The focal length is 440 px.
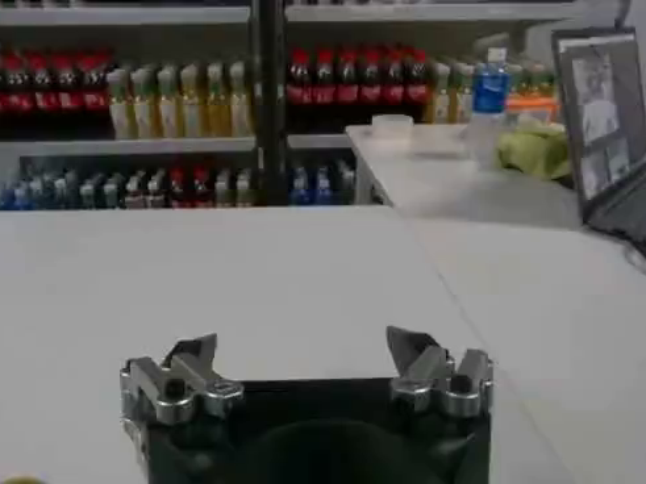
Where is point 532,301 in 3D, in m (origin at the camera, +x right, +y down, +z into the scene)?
(0.204, 0.059, 0.438)

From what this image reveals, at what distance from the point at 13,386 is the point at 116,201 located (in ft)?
3.83

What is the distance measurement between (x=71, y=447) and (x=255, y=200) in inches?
47.22

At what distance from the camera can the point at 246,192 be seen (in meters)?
1.41

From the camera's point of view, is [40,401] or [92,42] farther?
[92,42]

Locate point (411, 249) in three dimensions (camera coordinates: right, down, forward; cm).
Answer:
(10.5, 0.9, 53.4)

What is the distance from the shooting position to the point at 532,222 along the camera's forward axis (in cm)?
61.9

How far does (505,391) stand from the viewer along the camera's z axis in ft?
1.07

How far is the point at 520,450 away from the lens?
281 millimetres

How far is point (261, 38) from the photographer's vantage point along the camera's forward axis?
1.14 m

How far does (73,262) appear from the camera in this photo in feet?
1.58

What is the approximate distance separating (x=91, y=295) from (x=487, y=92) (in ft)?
2.53

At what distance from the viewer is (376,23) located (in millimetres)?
1503

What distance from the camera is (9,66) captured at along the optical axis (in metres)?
1.22

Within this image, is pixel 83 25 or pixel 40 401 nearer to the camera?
pixel 40 401

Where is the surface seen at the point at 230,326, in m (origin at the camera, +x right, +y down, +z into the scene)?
(-0.083, 0.076, 0.385)

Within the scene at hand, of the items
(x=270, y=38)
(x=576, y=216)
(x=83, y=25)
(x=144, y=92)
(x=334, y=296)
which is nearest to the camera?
(x=334, y=296)

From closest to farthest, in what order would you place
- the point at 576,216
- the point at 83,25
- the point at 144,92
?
the point at 576,216, the point at 144,92, the point at 83,25

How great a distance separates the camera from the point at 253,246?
528mm

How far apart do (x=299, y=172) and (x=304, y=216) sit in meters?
0.88

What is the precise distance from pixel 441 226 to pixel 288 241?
0.21 m

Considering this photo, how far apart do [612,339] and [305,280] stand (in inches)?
11.05

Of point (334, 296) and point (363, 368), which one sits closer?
point (363, 368)
